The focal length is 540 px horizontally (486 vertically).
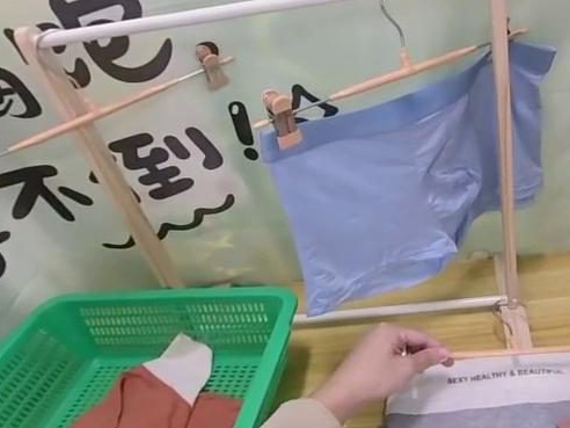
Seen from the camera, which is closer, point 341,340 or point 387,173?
point 387,173

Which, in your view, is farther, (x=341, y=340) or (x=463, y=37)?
(x=341, y=340)

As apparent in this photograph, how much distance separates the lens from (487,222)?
0.730 metres

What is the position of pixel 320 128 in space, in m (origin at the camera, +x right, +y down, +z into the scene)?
(0.032, -0.085, 0.486)

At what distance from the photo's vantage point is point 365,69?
0.590m

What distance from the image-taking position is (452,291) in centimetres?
70.3

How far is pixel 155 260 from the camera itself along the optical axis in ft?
2.335

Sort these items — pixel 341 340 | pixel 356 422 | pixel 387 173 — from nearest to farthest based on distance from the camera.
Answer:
1. pixel 387 173
2. pixel 356 422
3. pixel 341 340

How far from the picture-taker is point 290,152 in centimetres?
48.5

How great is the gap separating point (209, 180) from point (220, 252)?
5.80 inches

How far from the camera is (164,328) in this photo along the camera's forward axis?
80.6 centimetres

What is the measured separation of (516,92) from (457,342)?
34.3 centimetres

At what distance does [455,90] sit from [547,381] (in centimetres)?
36.2

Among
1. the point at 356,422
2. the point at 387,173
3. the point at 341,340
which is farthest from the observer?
the point at 341,340

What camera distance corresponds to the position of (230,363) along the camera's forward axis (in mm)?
736

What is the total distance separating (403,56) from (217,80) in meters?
0.233

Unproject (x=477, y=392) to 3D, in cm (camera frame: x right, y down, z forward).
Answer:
(20.9, 21.7, 56.9)

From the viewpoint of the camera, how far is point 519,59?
0.535m

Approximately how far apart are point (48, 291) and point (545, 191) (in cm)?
69.1

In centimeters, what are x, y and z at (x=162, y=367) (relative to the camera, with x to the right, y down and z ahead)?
(-14.7, 21.1, 73.5)

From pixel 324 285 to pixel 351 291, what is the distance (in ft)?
0.139

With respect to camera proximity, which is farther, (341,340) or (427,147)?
(341,340)

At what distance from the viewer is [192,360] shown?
28.89 inches
